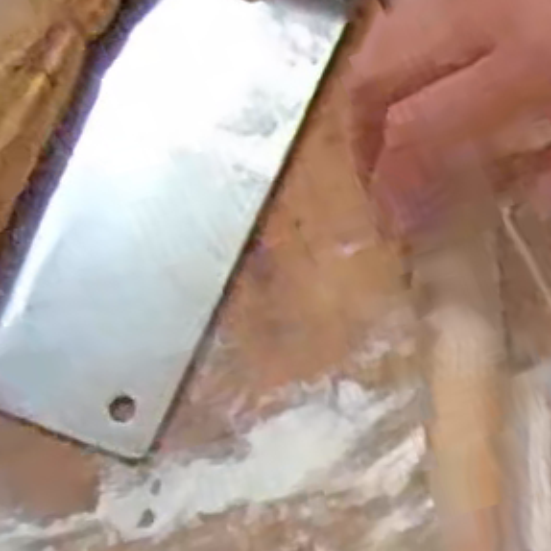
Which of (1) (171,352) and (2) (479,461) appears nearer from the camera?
(2) (479,461)

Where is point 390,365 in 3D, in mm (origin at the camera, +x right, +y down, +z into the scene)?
(41, 32, 439)

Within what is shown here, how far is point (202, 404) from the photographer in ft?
1.44

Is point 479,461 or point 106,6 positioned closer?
point 479,461

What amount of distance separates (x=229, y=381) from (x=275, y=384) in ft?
0.05

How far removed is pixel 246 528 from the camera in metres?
0.43

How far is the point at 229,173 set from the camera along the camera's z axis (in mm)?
456

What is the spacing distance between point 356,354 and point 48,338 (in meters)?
0.11

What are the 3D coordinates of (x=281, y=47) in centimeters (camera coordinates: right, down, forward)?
(0.2, -8.7, 46.8)

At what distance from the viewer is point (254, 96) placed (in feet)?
1.52

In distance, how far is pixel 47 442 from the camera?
0.44m

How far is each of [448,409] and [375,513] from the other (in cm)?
4.7

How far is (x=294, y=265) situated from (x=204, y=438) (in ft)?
0.23

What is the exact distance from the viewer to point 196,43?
18.44 inches

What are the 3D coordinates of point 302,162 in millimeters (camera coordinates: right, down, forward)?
(10, -42, 457)

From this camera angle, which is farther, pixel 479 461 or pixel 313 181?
pixel 313 181

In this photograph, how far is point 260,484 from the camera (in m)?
0.43

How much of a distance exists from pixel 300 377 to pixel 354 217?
6.1 cm

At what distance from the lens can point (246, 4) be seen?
471mm

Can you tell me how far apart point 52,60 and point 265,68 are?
0.08 m

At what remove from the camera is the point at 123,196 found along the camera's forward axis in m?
0.46
